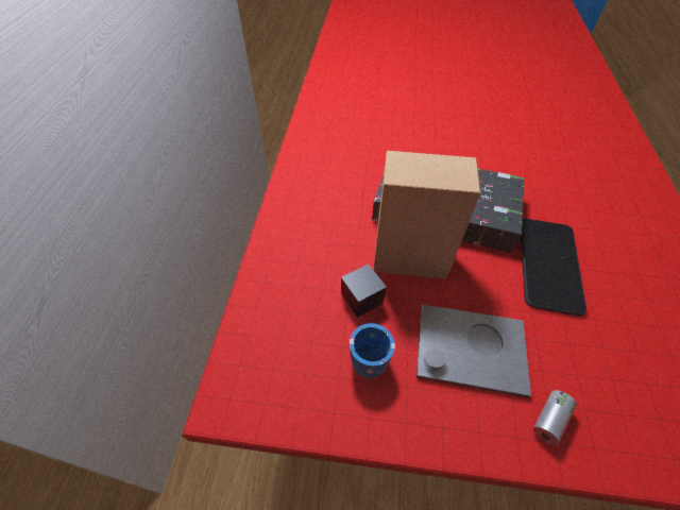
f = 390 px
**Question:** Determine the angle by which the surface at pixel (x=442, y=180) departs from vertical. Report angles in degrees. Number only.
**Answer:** 90

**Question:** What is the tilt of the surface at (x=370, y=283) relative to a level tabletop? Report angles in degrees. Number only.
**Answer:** 0

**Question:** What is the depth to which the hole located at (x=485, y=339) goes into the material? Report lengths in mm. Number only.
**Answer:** 5

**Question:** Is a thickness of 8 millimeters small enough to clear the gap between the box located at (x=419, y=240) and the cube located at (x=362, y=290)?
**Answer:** Yep

